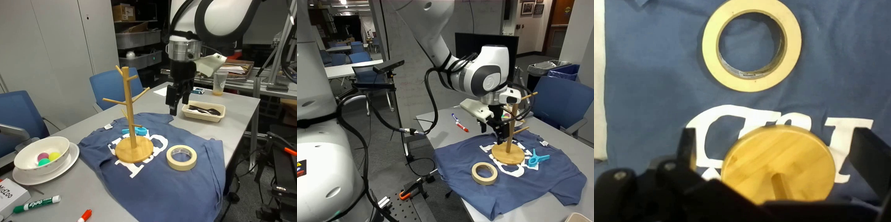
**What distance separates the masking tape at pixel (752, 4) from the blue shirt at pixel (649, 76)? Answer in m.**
It's about 0.163m.

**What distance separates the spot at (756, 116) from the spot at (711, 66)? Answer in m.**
It's about 0.103m.

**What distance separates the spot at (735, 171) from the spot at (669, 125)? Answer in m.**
It's about 0.120m.

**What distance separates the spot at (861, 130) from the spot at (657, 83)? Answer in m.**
It's about 0.288m.

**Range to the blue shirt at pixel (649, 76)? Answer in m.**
The blue shirt at pixel (649, 76) sits about 0.372m away.

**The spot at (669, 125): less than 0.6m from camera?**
yep

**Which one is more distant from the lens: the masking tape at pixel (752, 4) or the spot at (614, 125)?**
The spot at (614, 125).

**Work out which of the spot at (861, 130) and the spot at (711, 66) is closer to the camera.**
The spot at (861, 130) is closer to the camera.

